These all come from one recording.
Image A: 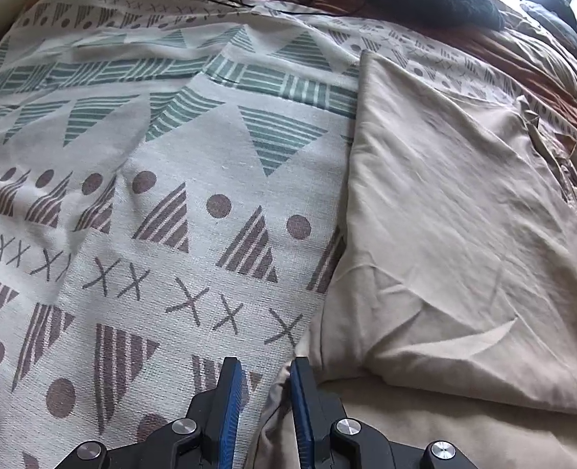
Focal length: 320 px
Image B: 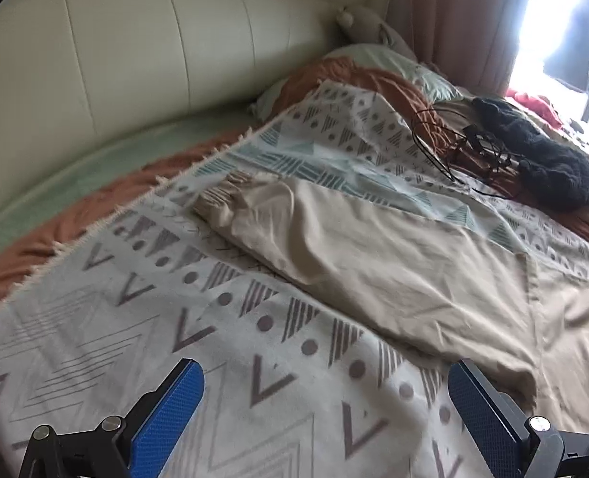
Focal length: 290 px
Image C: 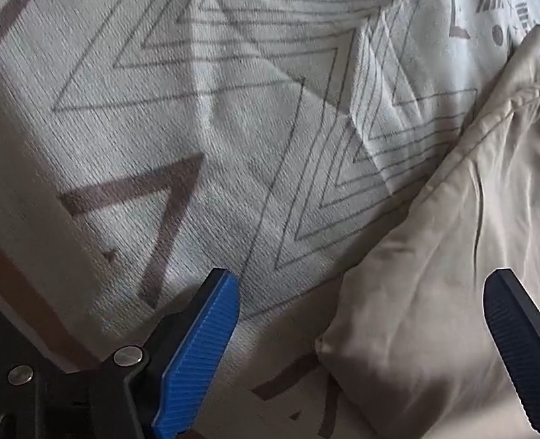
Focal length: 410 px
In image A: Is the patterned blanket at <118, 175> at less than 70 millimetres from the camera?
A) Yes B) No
B
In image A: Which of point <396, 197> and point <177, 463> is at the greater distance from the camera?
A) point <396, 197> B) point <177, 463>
A
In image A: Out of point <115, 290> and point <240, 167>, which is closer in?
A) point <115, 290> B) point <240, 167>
A
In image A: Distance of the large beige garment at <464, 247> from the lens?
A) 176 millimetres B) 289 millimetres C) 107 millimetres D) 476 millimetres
A
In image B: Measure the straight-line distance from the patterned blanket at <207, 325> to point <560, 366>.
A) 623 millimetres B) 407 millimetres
B
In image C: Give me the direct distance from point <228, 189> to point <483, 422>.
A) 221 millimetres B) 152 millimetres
B
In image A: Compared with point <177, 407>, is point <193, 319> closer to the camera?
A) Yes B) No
B
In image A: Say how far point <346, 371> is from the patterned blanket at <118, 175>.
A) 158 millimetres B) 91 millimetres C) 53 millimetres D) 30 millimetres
A
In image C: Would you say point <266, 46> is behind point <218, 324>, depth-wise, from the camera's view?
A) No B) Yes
B
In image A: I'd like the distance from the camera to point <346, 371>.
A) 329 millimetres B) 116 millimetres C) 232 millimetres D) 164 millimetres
B
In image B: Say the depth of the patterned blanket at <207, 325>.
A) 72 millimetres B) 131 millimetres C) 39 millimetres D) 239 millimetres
D
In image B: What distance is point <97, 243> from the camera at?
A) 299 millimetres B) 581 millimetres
A
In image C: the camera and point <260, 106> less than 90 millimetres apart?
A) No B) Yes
A
